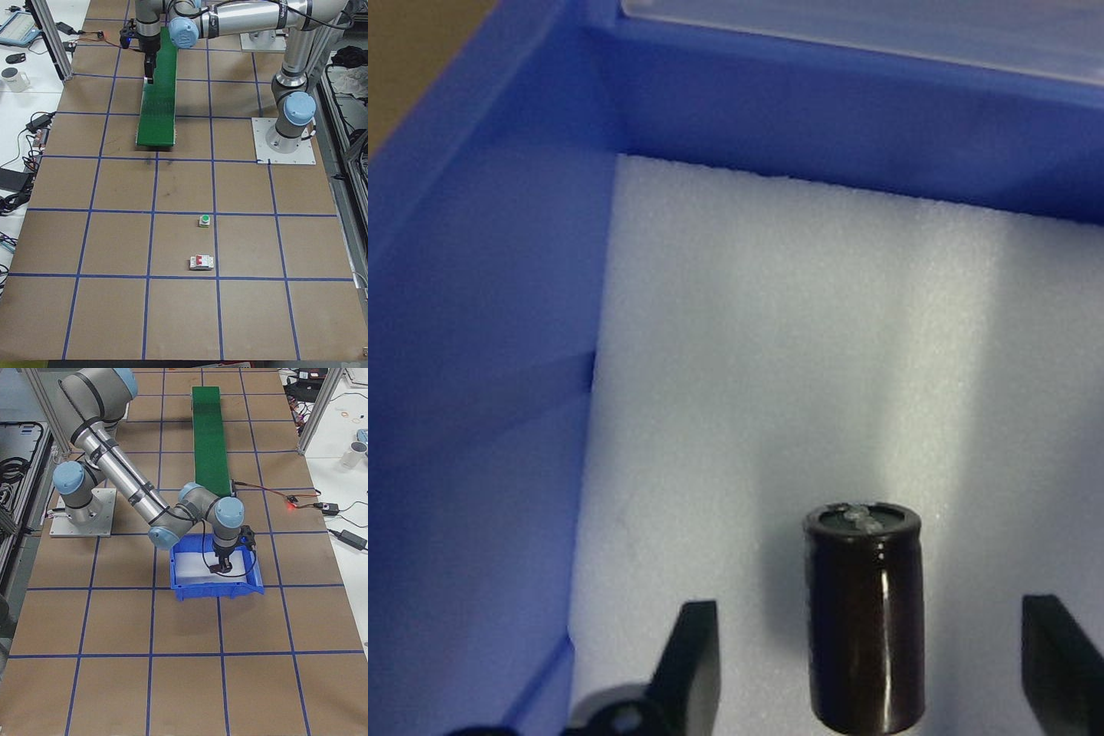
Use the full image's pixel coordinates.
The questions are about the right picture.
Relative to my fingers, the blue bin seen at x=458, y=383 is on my left.
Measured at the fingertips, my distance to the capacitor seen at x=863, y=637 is 2.3 cm.
